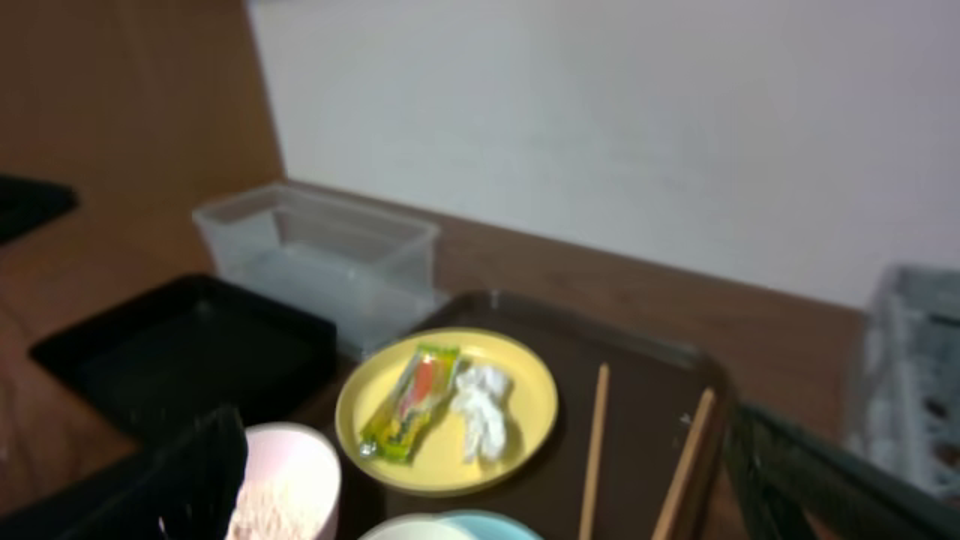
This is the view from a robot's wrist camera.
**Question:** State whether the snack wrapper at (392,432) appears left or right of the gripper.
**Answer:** left

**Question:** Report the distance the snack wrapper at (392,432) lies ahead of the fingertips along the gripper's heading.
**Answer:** 23.2 centimeters

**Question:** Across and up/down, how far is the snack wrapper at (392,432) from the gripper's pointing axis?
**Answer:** 6.9 centimeters left; 21.5 centimeters down

